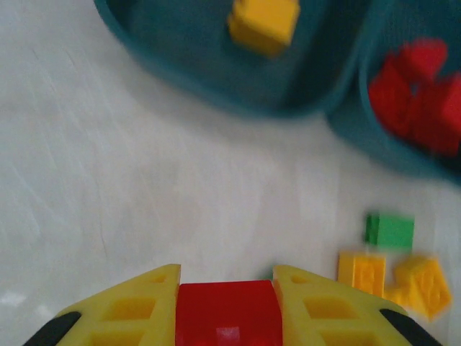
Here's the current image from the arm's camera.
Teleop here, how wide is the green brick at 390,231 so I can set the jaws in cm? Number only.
3.0

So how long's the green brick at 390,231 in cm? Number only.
4.2

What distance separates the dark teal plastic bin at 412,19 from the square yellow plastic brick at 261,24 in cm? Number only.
17.6

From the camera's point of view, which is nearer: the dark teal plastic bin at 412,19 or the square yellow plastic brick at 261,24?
square yellow plastic brick

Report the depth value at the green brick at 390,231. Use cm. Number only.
24.7

